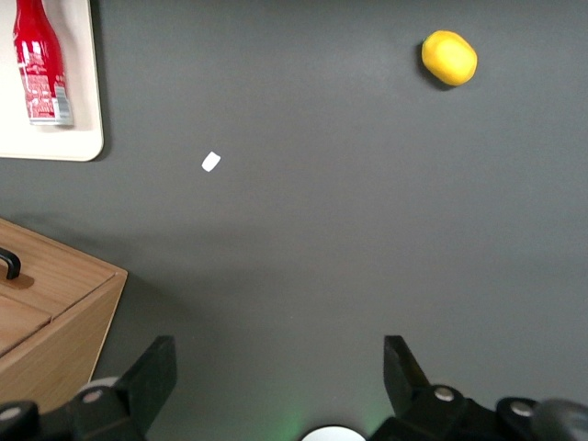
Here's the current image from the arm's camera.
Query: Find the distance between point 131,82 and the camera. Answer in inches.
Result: 20.4 inches
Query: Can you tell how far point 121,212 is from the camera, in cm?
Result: 56.6 centimetres
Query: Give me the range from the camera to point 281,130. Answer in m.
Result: 0.533 metres
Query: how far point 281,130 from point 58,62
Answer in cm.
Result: 32.5 centimetres
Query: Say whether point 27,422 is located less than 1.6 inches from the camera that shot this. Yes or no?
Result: No
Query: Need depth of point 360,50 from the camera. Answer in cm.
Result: 50.4 centimetres
